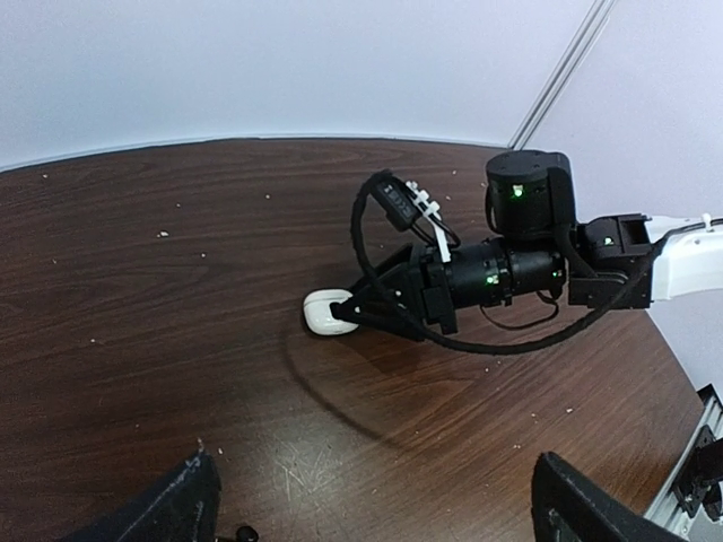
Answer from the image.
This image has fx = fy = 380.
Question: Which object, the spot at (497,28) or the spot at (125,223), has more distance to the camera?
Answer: When the spot at (497,28) and the spot at (125,223) are compared by camera distance, the farther is the spot at (497,28).

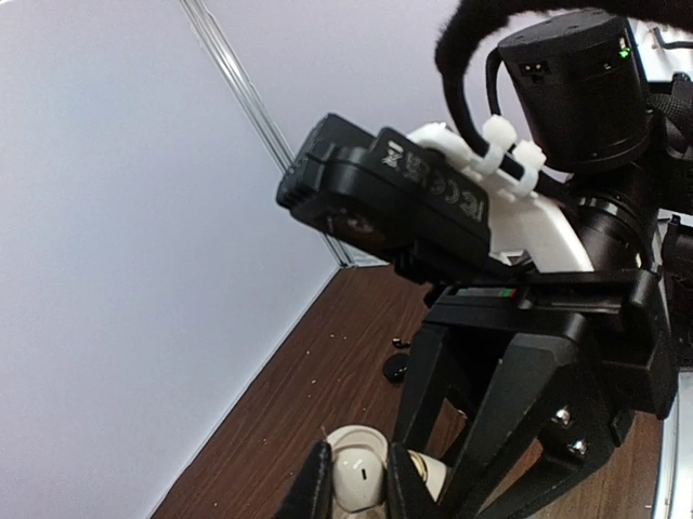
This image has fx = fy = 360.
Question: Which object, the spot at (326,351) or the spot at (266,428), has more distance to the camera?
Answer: When the spot at (326,351) and the spot at (266,428) are compared by camera distance, the farther is the spot at (326,351).

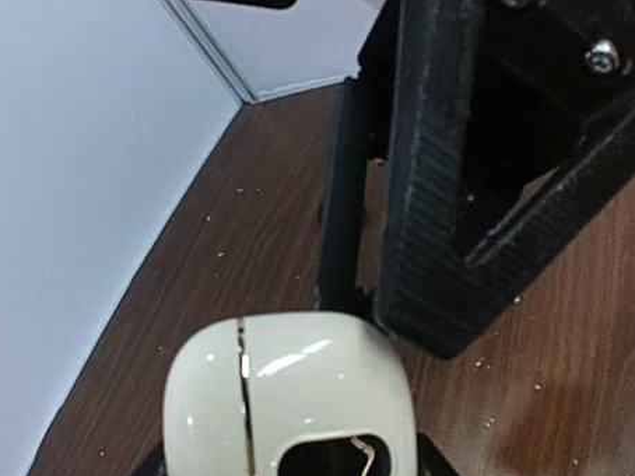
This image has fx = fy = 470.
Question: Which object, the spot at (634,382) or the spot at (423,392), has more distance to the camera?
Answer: When the spot at (634,382) and the spot at (423,392) are compared by camera distance, the farther is the spot at (423,392).

